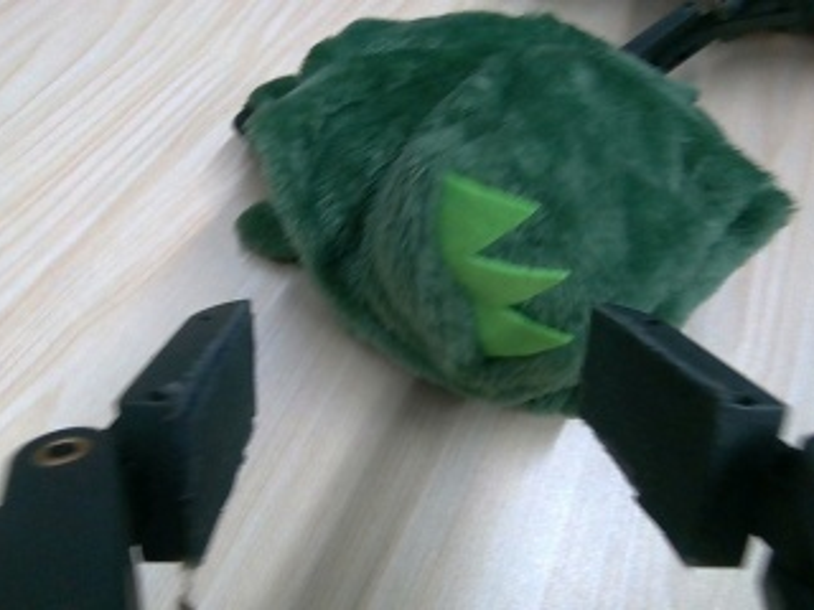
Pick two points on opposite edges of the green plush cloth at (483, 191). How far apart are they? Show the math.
True span ≈ 10.7 cm
Endpoints: (347, 321), (626, 57)
Span in the image = sqrt((626 - 347)^2 + (321 - 57)^2) = 384 px
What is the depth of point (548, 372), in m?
0.142
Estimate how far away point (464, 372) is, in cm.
14.6
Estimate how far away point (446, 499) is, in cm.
16.1
